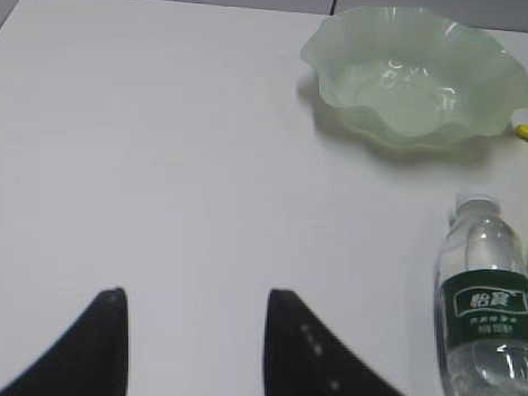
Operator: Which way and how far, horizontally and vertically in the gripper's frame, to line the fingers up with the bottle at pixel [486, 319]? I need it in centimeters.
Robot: Right by 18.7 centimeters and down by 13.3 centimeters
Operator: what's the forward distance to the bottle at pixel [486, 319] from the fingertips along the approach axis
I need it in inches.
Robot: 7.6 inches
